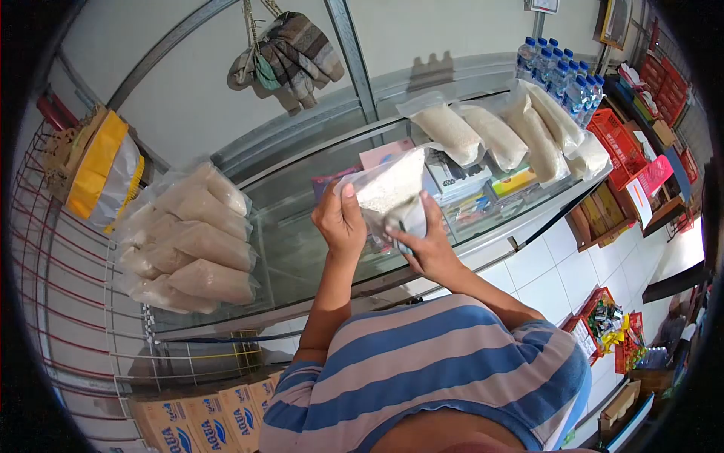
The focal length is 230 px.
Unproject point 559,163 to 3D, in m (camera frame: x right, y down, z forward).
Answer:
(0.434, -0.119, 0.372)

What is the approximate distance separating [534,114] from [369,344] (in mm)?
568

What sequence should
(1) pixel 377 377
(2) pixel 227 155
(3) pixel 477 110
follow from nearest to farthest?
(1) pixel 377 377
(3) pixel 477 110
(2) pixel 227 155

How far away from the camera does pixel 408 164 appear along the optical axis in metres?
0.319

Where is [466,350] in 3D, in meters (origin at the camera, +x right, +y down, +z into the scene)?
(0.115, 0.152, 0.213)

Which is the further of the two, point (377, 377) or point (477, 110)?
point (477, 110)

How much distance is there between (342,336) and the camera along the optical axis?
0.312 meters

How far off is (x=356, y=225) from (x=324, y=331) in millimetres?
211

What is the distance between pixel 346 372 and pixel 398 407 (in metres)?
0.087

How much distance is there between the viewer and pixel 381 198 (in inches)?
12.69

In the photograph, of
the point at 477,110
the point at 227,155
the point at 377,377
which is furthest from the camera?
the point at 227,155

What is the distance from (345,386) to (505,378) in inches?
7.01

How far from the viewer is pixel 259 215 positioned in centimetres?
77.7

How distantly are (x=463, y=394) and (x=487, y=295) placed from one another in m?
0.244

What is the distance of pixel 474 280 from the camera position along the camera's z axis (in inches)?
15.33

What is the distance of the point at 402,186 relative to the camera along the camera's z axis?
32.6 cm

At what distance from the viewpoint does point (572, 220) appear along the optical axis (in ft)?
3.927

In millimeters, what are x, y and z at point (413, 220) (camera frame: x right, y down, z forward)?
(72, 6, 342)

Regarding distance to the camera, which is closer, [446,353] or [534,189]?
[446,353]

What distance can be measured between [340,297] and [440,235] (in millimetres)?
196

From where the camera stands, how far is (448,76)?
1.062 m

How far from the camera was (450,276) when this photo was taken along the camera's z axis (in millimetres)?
381
